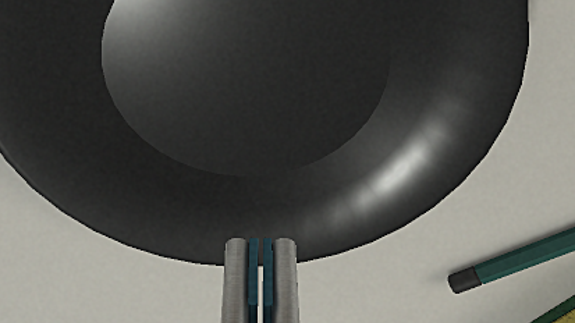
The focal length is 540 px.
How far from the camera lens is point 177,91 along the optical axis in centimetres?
18.5

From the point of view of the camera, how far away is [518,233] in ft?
0.836

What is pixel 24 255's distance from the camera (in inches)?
9.79

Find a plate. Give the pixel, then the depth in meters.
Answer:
[242, 63], 0.179 meters

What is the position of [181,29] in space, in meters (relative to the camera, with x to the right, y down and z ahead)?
(-0.033, -0.041, 0.169)

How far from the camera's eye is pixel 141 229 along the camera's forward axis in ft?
0.697

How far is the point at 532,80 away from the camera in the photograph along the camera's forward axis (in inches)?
7.68

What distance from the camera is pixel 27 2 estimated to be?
149 mm

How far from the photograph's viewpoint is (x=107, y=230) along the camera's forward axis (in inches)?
8.18

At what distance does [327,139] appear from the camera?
20.4 centimetres

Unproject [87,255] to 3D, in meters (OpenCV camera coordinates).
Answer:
(-0.094, 0.044, 0.251)
